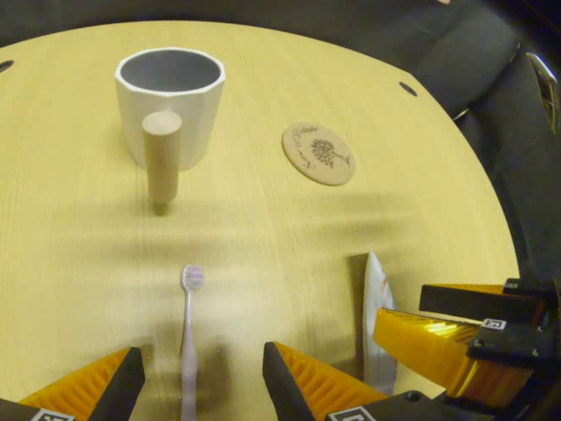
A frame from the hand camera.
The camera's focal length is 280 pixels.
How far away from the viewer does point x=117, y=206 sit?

Its depth is about 19.1 centimeters.

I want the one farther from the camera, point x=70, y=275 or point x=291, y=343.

Point x=291, y=343, I'd say.

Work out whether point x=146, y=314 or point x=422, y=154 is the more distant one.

Farther: point x=422, y=154

